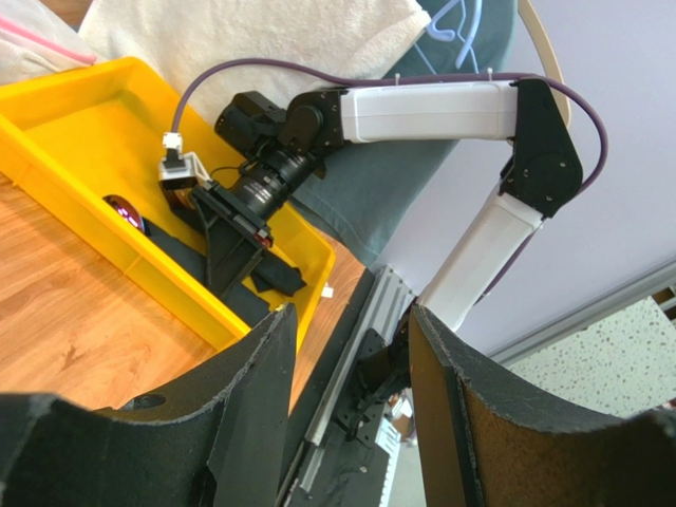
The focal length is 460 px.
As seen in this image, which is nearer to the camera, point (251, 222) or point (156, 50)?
point (251, 222)

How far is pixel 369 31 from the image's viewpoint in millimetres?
481

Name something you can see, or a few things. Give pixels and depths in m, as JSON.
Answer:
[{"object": "bin", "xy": [57, 117], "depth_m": 0.518}]

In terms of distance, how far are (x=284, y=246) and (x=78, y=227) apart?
28.7 cm

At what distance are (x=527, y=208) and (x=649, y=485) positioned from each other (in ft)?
1.52

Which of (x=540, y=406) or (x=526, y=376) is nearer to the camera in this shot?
(x=540, y=406)

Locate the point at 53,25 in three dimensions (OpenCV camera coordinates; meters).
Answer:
(-0.292, -0.234, 0.478)

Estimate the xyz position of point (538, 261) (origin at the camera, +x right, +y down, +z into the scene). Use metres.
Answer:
(0.367, 0.015, 0.820)

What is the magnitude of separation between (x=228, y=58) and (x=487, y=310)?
641mm

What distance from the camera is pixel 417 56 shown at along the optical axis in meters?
0.49

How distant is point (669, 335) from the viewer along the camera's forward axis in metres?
2.19

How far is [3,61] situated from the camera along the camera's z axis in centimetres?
42.2

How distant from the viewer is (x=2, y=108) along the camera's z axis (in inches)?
16.51

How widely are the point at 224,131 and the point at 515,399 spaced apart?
1.743 feet

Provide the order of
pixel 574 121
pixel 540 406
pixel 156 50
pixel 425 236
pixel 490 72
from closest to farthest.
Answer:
pixel 540 406 < pixel 490 72 < pixel 156 50 < pixel 574 121 < pixel 425 236

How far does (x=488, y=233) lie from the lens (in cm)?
48.5

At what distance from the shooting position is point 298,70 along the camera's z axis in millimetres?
524

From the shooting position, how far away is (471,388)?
0.262 feet
